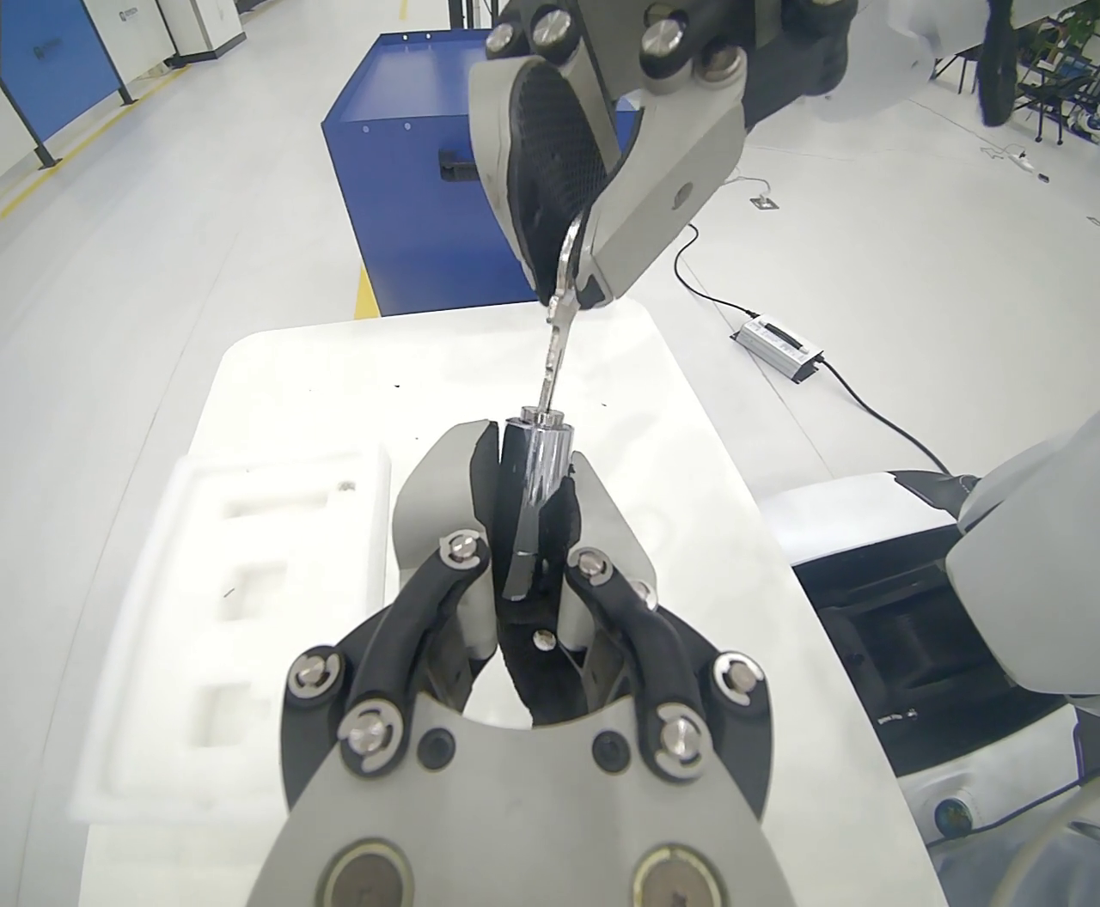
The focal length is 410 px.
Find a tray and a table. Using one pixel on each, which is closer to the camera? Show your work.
Tray: pixel (170, 600), depth ~ 32.3 cm
Table: pixel (688, 483), depth ~ 43.4 cm
Depths: 32.3 < 43.4
Closer to the camera: tray
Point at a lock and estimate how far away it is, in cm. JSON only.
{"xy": [538, 469], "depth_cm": 11.0}
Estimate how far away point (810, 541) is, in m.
0.670
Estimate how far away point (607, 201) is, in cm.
8.4
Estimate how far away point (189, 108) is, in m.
3.093
